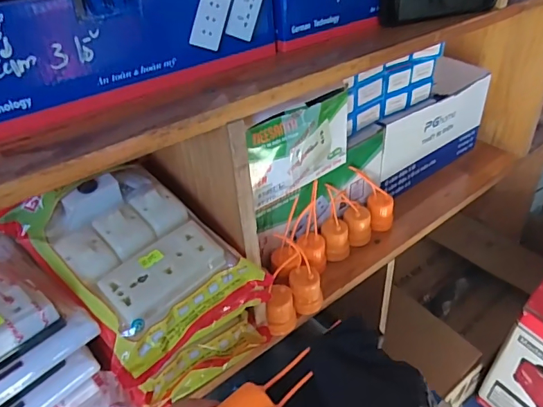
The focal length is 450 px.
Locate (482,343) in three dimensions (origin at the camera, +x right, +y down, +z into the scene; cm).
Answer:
(40.4, 26.8, 84.0)

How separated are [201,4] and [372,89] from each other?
294 millimetres

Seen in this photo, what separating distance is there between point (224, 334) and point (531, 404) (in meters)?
0.557

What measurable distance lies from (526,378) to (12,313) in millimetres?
709

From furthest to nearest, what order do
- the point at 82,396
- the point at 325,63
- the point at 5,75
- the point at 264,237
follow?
the point at 264,237 > the point at 325,63 > the point at 82,396 > the point at 5,75

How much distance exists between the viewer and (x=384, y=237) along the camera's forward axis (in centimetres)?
66.4

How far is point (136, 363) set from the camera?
14.81 inches

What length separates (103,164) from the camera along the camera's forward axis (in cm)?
31.1

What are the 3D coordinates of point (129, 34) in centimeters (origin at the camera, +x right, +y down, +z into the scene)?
(-10.5, -12.5, 34.4)

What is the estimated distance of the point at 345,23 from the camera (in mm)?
474

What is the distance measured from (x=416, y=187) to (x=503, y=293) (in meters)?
0.350

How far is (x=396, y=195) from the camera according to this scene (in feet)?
2.419

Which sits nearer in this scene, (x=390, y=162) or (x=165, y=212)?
(x=165, y=212)

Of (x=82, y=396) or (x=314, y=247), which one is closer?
(x=82, y=396)

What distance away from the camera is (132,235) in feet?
1.426

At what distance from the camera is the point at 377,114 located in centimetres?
62.1

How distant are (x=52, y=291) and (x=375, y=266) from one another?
39.6cm

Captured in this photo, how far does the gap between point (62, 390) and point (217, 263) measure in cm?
16.5

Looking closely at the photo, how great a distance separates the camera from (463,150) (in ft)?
2.689

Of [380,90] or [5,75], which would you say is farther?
[380,90]

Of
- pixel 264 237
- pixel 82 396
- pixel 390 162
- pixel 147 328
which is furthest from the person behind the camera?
pixel 390 162

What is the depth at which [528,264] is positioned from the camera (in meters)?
0.953

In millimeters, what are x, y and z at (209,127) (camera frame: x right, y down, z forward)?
(-47, -58, 348)
